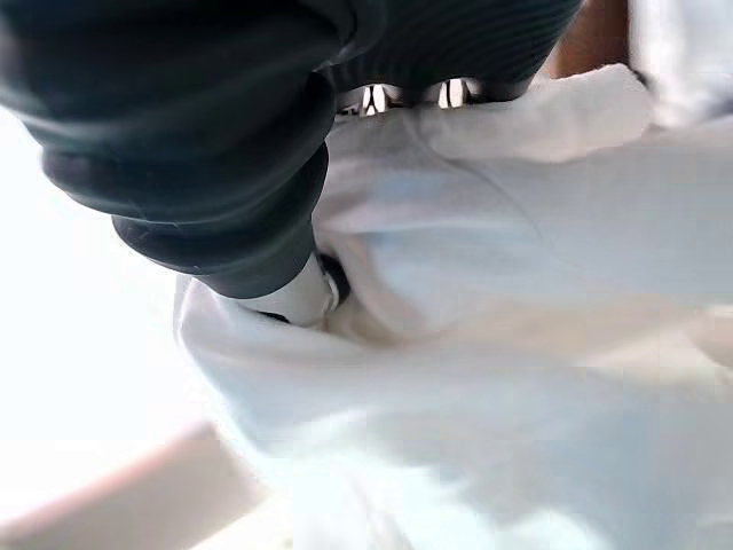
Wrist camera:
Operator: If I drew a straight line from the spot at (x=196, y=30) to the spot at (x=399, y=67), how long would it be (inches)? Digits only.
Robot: 2.5
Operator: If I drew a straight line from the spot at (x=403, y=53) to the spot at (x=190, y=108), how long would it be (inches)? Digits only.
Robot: 2.4
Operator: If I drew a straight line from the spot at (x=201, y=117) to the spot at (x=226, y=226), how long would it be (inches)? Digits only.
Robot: 0.9
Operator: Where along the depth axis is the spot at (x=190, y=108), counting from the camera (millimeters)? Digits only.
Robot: 49
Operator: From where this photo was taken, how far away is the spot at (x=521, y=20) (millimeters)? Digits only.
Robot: 84
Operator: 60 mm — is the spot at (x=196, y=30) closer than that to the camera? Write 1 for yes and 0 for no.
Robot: 1
